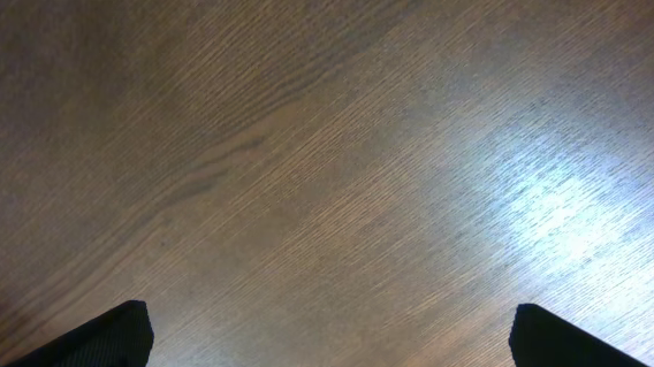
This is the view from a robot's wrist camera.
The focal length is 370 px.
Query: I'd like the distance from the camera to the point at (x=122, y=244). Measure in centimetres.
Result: 28.9 cm
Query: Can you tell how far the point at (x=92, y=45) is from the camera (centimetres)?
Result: 24.9 cm
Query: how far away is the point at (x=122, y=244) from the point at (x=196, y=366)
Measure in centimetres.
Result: 12.4 cm
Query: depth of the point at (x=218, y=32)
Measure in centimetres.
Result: 24.8 cm
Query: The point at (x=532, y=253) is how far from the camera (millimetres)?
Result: 295 mm
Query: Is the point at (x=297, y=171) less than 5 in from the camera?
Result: nope
